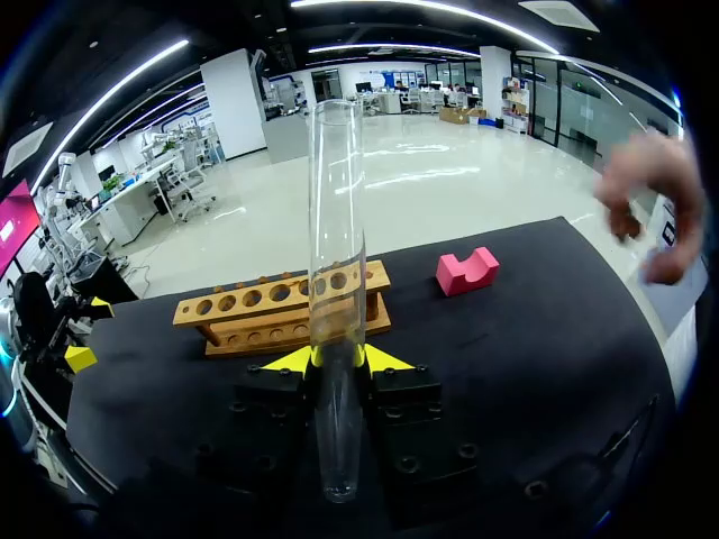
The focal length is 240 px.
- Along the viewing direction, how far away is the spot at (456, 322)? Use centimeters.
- 26.2 cm.
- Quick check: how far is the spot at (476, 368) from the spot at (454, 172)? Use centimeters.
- 285.9 cm.
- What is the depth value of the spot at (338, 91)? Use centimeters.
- 531.8 cm.
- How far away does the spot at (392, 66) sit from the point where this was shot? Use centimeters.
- 489.3 cm.
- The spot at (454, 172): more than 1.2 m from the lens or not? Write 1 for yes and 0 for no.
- 1
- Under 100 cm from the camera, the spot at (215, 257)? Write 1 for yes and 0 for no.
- 0
